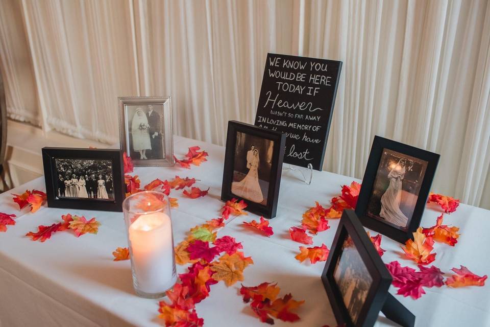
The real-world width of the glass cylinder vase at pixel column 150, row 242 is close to 0.08 meters.
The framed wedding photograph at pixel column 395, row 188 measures 0.14 meters across.
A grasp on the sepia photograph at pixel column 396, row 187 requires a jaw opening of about 0.09 meters.
